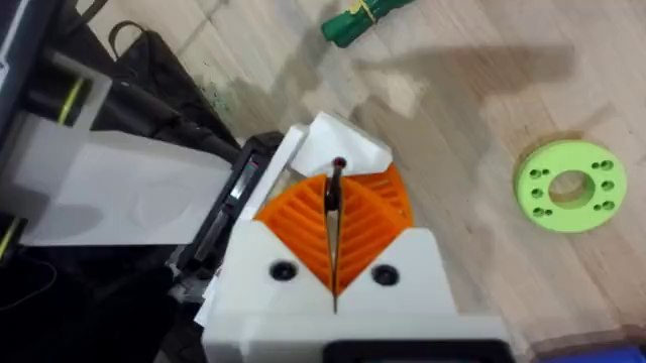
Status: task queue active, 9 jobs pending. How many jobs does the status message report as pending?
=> The status message reports 9 pending jobs.
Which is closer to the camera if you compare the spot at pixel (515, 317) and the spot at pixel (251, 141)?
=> spot at pixel (251, 141)
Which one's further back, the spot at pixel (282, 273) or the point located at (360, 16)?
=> point located at (360, 16)
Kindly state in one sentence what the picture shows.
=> The picture shows a white and orange gripper over a wooden surface, with a few green items nearby and black equipment to one side.
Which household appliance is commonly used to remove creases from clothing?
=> An iron
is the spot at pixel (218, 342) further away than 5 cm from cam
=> yep
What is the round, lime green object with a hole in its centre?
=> A flat ring with small holes
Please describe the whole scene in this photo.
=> A white gripper with orange ribbed fingers is held above a light wooden surface. A flat, lime green ring with small holes lies to the right, and a dark green item with a yellow tie is at the top. Black equipment, a black strap and a white sheet are on the left, and part of something blue shows in the bottom right corner.
